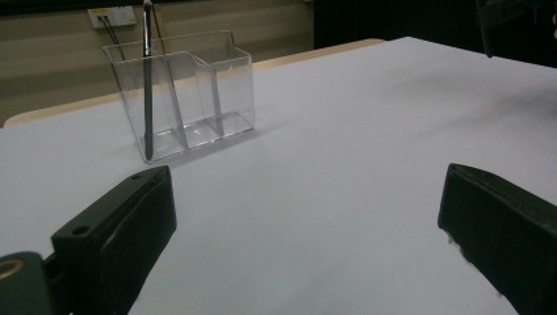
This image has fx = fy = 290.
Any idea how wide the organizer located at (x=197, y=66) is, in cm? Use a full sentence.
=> To fit around the organizer located at (x=197, y=66), the fingers should spread 12.6 cm.
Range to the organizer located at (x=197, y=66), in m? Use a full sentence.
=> The estimated depth of the organizer located at (x=197, y=66) from the camera is 0.261 m.
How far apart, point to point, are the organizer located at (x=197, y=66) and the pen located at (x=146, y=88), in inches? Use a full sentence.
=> The distance of the organizer located at (x=197, y=66) from the pen located at (x=146, y=88) is about 1.9 in.
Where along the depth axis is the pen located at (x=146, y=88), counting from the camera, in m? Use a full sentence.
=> The pen located at (x=146, y=88) appears at a camera distance of 0.246 m.
